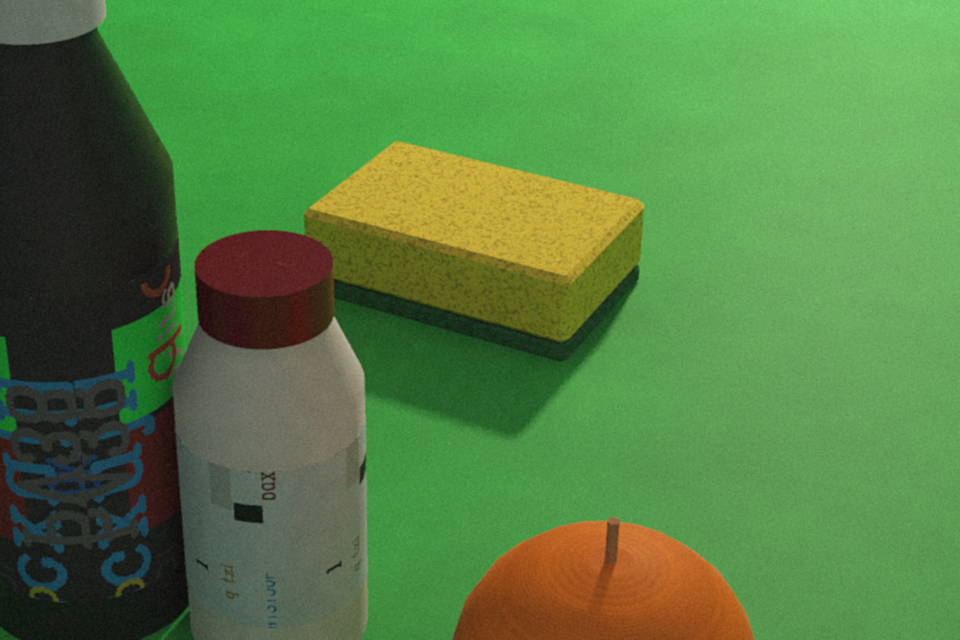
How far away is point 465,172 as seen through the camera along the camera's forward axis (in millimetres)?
604

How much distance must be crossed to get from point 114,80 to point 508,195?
21.3 centimetres

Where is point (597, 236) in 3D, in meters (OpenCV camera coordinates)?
(0.036, -0.025, 0.568)

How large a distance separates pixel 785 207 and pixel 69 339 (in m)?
0.319

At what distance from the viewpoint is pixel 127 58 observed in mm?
751

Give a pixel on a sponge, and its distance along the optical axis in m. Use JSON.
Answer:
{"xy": [479, 248], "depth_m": 0.560}

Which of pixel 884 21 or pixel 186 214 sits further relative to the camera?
pixel 884 21

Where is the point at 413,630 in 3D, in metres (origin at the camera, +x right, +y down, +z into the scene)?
(-0.016, 0.075, 0.454)

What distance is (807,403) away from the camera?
544 millimetres

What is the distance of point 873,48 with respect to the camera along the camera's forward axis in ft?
2.546

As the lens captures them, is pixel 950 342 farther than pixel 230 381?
Yes

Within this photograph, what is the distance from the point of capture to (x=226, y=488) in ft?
1.354

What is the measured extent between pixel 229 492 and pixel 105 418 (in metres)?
0.032

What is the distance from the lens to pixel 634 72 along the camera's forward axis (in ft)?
2.459

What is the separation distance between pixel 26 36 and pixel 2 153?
0.025m

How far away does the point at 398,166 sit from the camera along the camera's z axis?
1.990 feet

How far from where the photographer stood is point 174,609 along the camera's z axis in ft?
1.490
